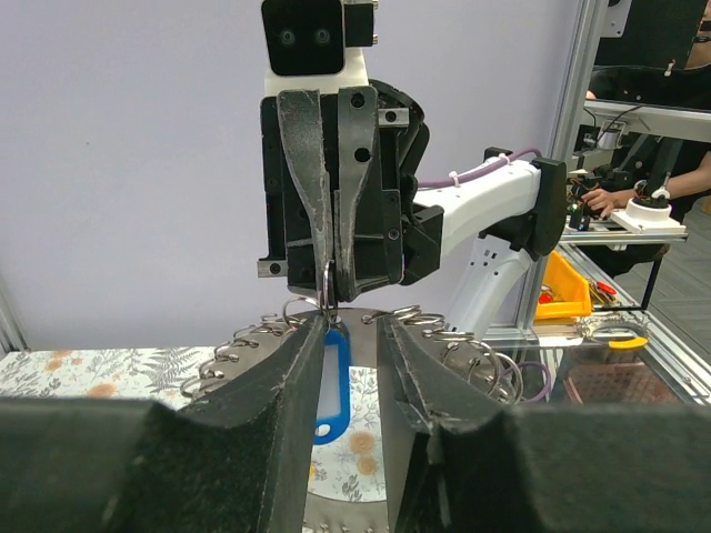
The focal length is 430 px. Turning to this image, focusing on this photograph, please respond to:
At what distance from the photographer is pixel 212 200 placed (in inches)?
29.49

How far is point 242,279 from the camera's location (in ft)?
2.695

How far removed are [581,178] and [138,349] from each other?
48.05 inches

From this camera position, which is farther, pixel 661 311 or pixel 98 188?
pixel 661 311

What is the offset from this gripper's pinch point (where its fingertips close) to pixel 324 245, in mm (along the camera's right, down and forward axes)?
(-8, -28, 9)

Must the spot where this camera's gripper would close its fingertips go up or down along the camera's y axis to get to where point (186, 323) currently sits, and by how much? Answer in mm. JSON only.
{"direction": "down", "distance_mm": 85}

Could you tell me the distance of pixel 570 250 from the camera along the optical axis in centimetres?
118.5

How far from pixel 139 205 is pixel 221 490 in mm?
799

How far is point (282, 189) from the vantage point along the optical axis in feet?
0.728

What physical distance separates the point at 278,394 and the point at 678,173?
5.074 ft

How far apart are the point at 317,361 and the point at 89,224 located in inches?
31.36

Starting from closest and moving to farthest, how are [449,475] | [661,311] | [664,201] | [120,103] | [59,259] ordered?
[449,475], [120,103], [59,259], [664,201], [661,311]

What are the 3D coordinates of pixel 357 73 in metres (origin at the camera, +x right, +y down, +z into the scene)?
(-0.001, -0.109, 0.236)

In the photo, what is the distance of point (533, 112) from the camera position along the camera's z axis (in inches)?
27.73

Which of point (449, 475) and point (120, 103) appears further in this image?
point (120, 103)

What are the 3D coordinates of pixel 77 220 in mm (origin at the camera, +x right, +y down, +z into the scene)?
(-495, -92, 754)

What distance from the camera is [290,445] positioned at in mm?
77

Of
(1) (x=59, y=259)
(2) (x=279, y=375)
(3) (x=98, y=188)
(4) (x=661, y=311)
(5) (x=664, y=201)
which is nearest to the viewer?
(2) (x=279, y=375)

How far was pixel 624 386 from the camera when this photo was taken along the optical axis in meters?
0.867

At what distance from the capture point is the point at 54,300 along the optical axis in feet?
2.710

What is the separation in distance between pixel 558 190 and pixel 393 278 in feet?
1.128

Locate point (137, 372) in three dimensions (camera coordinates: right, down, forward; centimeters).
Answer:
(-39.6, 18.0, 76.8)

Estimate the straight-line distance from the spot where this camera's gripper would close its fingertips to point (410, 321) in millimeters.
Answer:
27

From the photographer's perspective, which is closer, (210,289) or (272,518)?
(272,518)

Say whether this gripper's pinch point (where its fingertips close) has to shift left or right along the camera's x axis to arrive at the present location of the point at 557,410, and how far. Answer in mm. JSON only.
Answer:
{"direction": "right", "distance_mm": 19}

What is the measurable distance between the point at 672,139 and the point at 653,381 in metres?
0.729

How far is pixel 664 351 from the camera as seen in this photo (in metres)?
0.818
